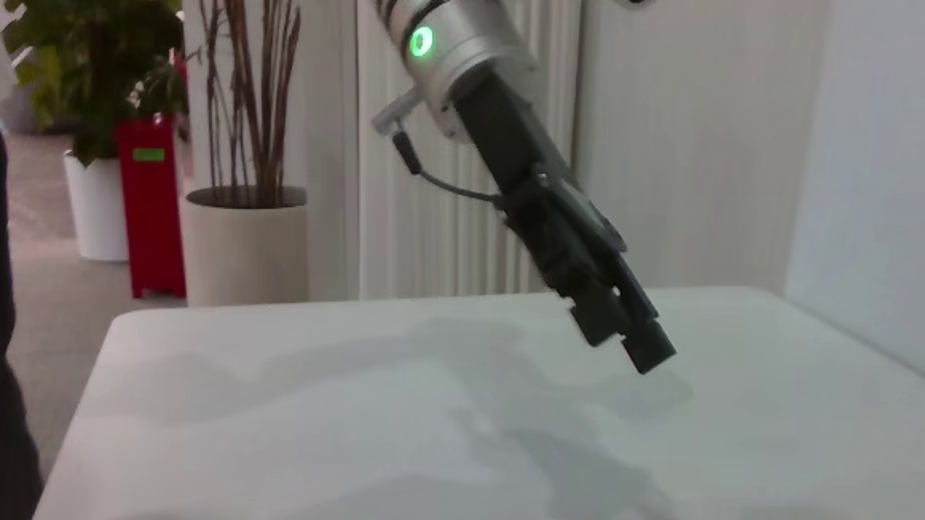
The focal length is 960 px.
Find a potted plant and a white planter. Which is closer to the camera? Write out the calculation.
Potted plant: pixel (243, 224), depth ≈ 219.0 cm
White planter: pixel (94, 187), depth ≈ 314.4 cm
Depths: 219.0 < 314.4
Answer: potted plant
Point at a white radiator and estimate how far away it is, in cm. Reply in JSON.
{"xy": [431, 243], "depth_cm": 169.9}
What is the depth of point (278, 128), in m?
2.290
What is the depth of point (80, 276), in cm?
309.2
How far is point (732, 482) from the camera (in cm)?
54.8
